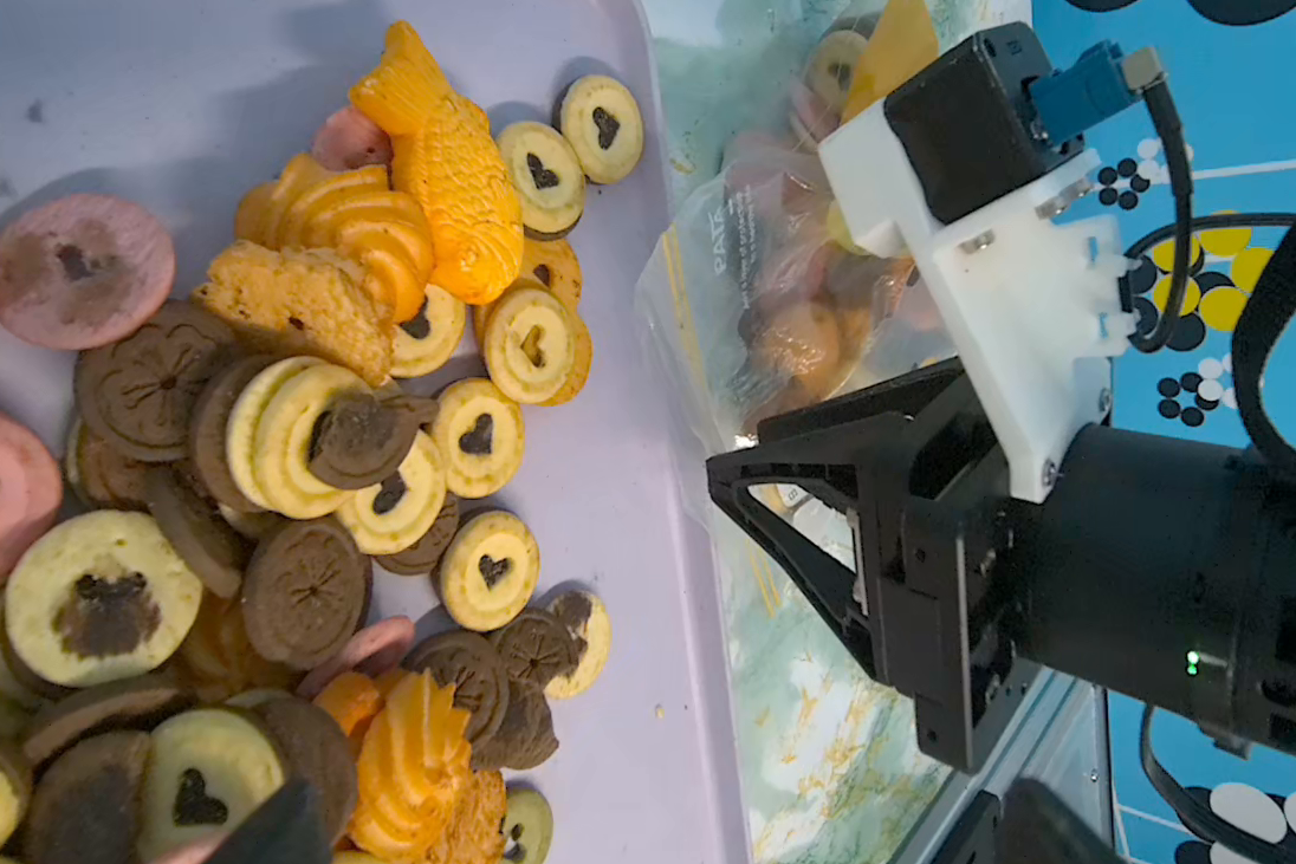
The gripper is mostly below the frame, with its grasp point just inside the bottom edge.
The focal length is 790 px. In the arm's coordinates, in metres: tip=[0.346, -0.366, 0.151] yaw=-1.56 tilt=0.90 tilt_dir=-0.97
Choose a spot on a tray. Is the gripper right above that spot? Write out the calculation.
Tray: at (83, 14)
Going straight down, the gripper lands at: (292, 626)
Error right in the picture ≈ -0.030 m
Error up in the picture ≈ 0.117 m
Picture right, in the arm's axes = (cos(yaw), sin(yaw)) = (cos(-1.56), sin(-1.56)) = (0.011, -1.000)
Picture up, in the arm's axes = (-sin(yaw), cos(yaw)) = (1.000, 0.011)
Move = error right * picture right + error up * picture up = -0.030 * (0.011, -1.000) + 0.117 * (1.000, 0.011) = (0.117, 0.031) m
Target = tip + move = (0.346, -0.366) + (0.117, 0.031) = (0.463, -0.335) m
Length of the move = sqrt(0.117^2 + 0.031^2) = 0.121 m
Lined up (within 0.02 m)? 0.121 >= 0.02, so no
